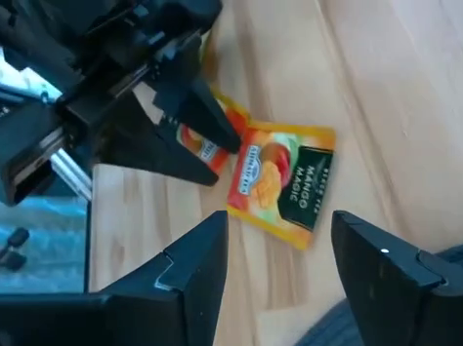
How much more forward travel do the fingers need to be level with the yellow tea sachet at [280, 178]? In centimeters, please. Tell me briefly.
8 cm from the fingertips.
